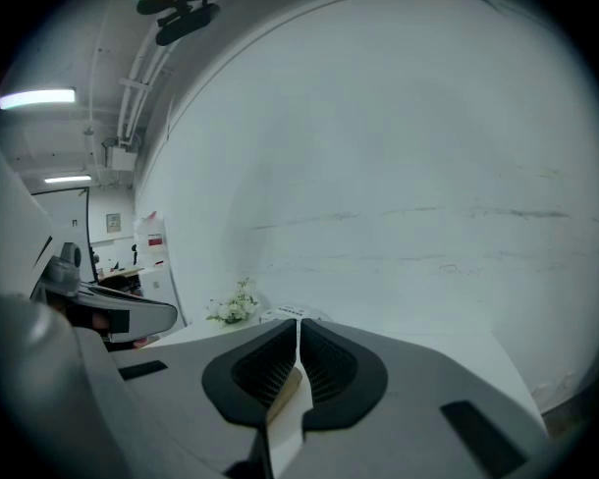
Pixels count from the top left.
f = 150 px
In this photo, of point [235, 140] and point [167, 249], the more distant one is point [167, 249].
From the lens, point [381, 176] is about 304 mm away.
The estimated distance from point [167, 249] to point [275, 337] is 1640 mm.
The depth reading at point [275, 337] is 80 mm.
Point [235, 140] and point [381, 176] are 584 mm apart.
